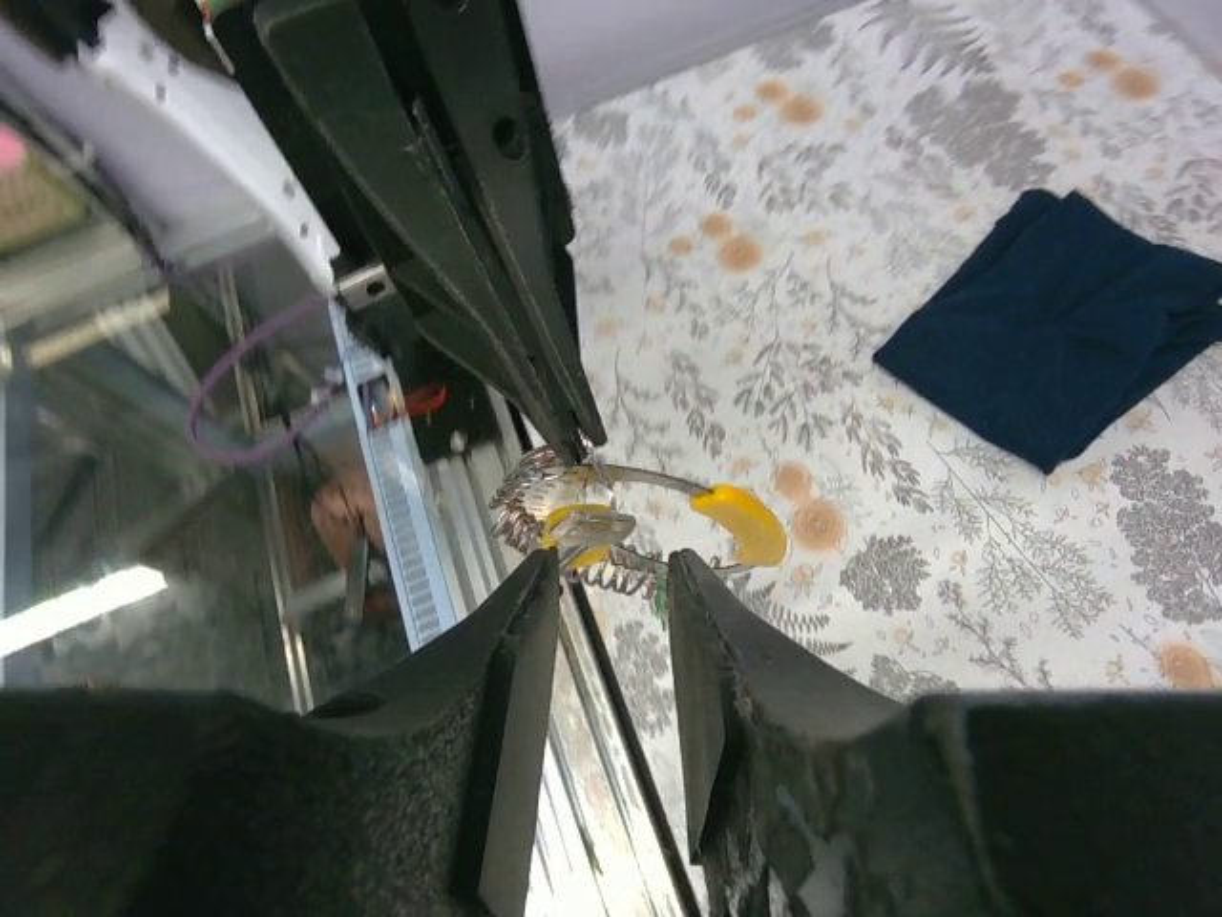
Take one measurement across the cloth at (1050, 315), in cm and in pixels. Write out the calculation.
Real size ~ 17.2 cm
Endpoints: (978, 248), (1141, 398)
Size in pixels = sqrt((1141 - 978)**2 + (398 - 248)**2) = 222 px
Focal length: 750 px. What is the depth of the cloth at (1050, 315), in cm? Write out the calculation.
Distance from the camera = focal length * real size / size in pixels = 750 * 17.2 / 222 = 58.1 cm
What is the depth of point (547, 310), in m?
0.192
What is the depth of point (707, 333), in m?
0.638
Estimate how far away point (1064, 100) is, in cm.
68.3
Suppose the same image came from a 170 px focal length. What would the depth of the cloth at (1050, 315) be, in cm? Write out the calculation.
Distance from the camera = focal length * real size / size in pixels = 170 * 17.2 / 222 = 13.2 cm
